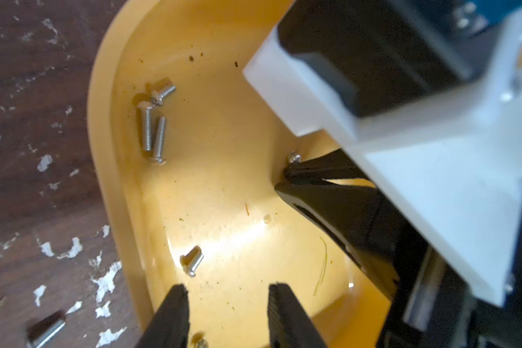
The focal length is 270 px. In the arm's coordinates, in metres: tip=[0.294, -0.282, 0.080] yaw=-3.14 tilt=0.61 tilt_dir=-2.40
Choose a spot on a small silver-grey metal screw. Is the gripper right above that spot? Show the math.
Small silver-grey metal screw: pixel (35, 343)
Where the gripper would land: (173, 235)
Error right in the picture ≈ -0.068 m
Error up in the picture ≈ -0.040 m
Picture right, in the arm's axes = (cos(yaw), sin(yaw)) = (cos(-3.14), sin(-3.14)) = (-1.000, -0.002)
Picture up, in the arm's axes = (-sin(yaw), cos(yaw)) = (0.002, -1.000)
Move = error right × picture right + error up × picture up = -0.068 × (-1.000, -0.002) + (-0.040) × (0.002, -1.000) = (0.068, 0.040) m
New position = tip + move = (0.294, -0.282) + (0.068, 0.040) = (0.362, -0.242) m
Distance to move = √(0.068² + 0.040²) = 0.079 m
Lined up (within 0.02 m)? 0.079 ≥ 0.02, so no
